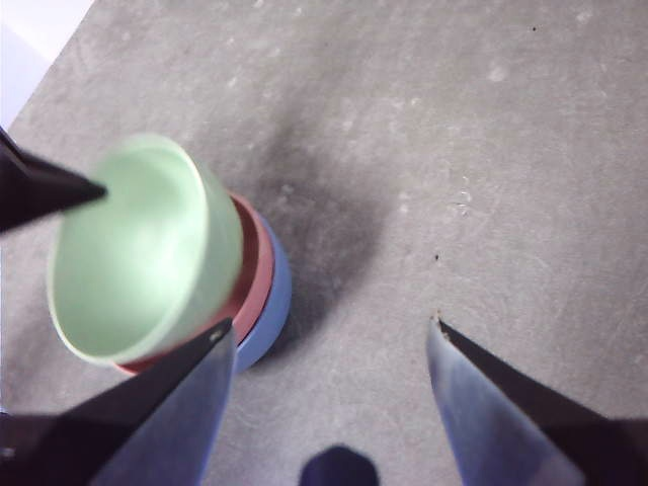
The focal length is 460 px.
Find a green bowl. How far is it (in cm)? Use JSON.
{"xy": [138, 253], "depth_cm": 32.3}
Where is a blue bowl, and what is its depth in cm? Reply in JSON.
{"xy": [274, 304], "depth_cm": 31.8}
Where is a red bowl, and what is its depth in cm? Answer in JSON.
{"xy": [257, 274], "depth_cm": 29.1}
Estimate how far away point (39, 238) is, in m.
0.587
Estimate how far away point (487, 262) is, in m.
0.345
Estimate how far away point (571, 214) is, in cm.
33.7
